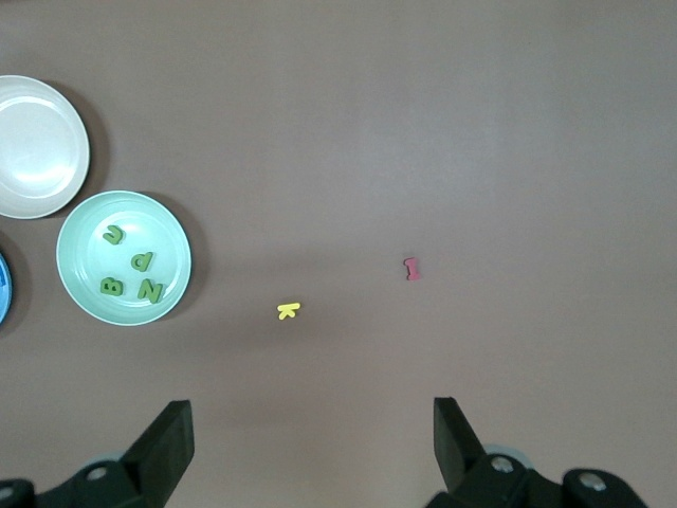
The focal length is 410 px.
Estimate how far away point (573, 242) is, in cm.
60.1
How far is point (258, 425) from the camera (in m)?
0.647
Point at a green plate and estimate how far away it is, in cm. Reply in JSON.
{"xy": [123, 249], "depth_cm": 60.8}
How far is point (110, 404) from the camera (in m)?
0.647
